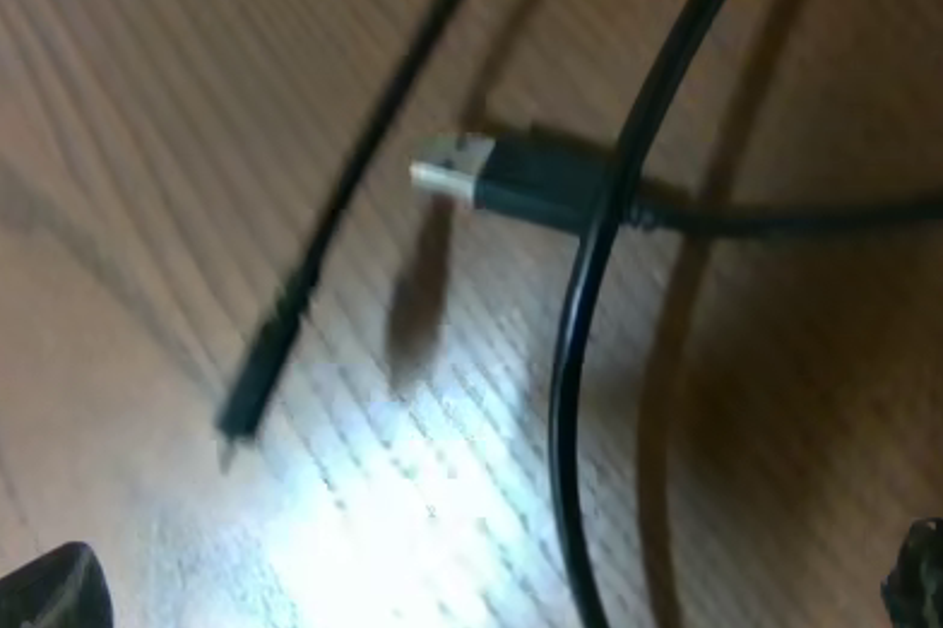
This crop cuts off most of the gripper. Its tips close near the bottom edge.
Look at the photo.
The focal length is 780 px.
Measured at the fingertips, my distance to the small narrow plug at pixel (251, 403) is 93 millimeters.
